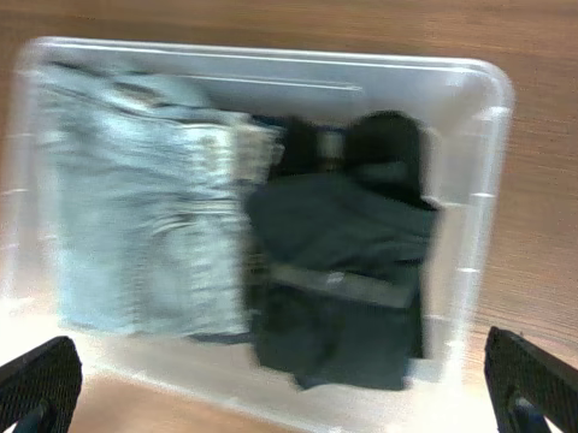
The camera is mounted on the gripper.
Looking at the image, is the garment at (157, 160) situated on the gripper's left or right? left
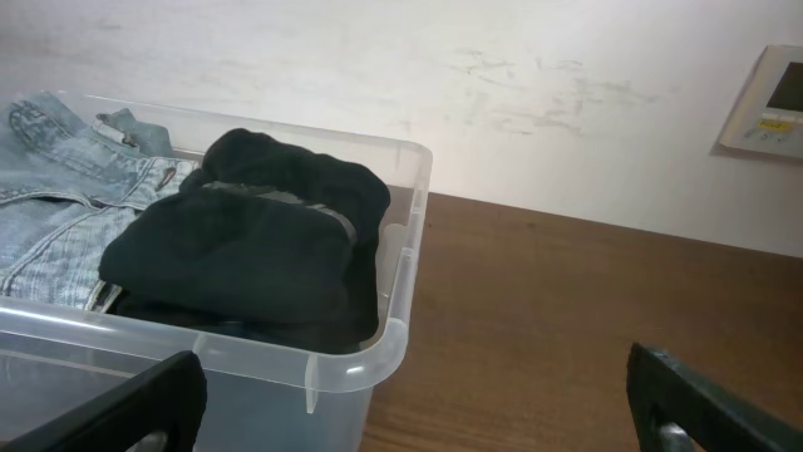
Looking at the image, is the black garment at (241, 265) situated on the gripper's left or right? left
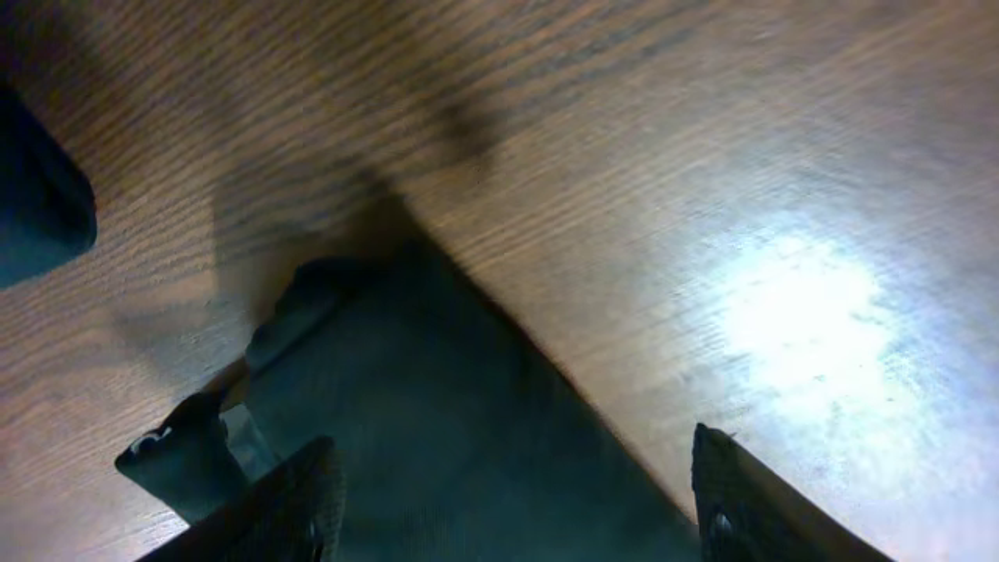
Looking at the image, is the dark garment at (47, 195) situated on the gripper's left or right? left
